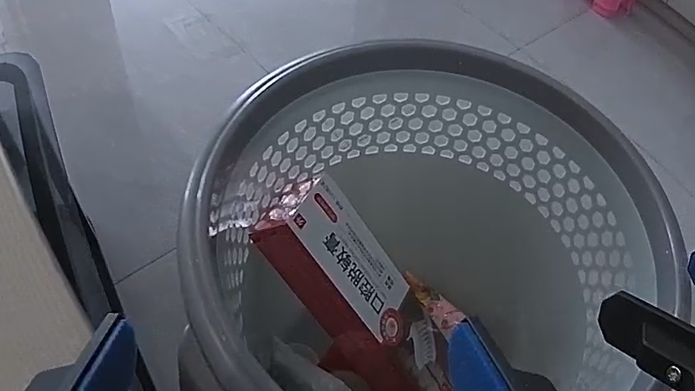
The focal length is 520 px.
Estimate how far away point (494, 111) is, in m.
0.293
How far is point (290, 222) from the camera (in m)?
0.261
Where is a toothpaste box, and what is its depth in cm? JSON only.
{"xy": [318, 242], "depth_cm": 26.8}
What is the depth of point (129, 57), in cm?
137.3
